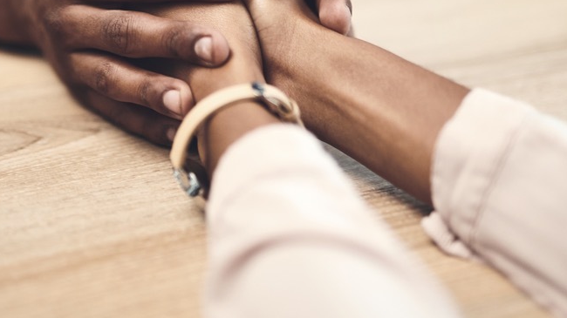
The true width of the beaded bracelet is 0.063 meters.
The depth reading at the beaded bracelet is 0.557 meters.
